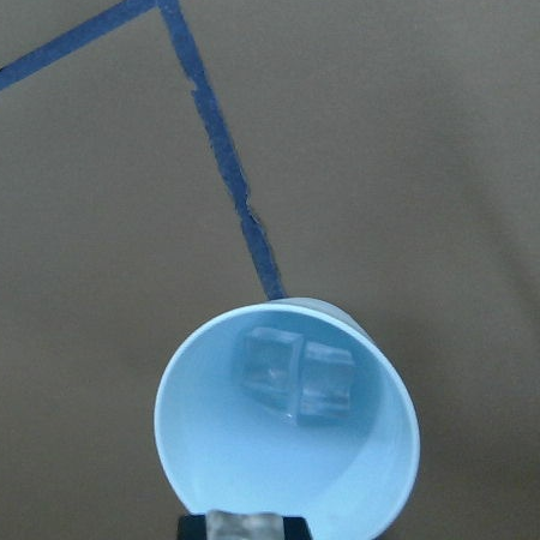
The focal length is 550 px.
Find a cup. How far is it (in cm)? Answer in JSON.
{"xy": [286, 417], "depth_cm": 23.2}
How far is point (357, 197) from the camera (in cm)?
23.1
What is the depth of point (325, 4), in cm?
22.9
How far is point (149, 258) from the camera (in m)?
0.259
